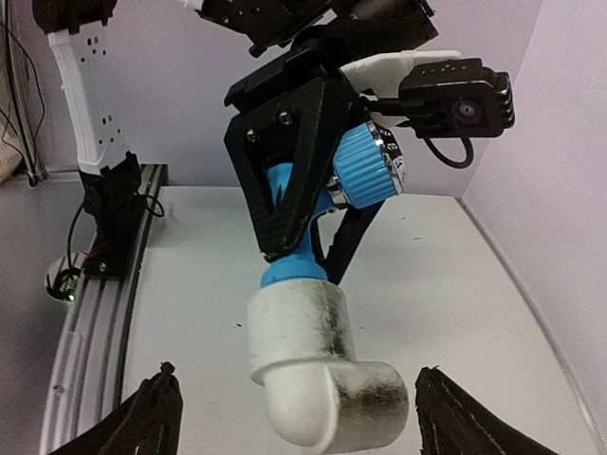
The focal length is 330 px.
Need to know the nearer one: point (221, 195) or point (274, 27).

point (274, 27)

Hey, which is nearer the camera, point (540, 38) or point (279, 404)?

point (279, 404)

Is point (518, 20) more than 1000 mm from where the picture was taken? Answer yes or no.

no

